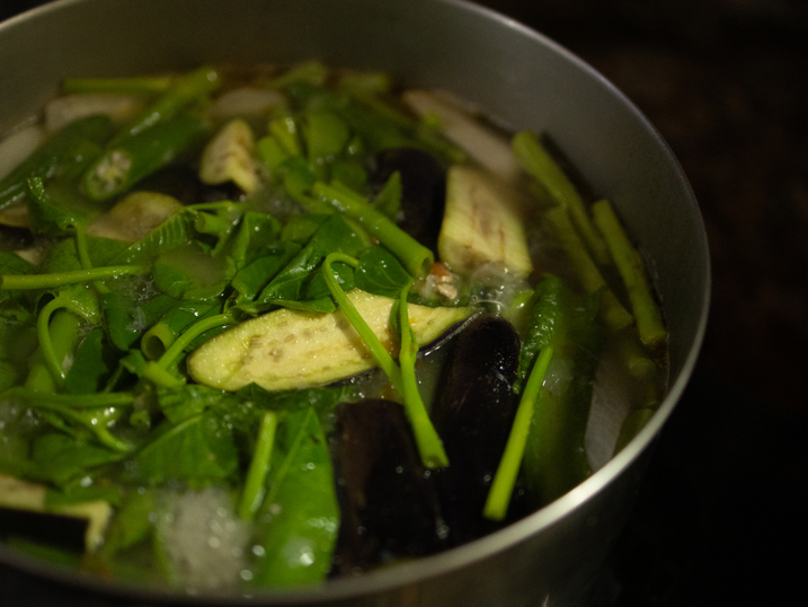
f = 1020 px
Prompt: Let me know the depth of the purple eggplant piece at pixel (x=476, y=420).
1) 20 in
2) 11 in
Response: 2

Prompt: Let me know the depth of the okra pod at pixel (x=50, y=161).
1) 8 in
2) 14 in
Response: 2

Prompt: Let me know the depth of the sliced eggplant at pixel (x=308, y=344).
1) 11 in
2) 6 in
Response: 1

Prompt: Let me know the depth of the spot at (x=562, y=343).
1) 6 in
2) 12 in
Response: 2

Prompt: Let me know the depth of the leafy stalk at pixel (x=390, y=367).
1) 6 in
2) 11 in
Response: 2

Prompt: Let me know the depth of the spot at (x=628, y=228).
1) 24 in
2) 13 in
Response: 2

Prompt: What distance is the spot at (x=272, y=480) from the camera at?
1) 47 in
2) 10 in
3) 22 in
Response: 2

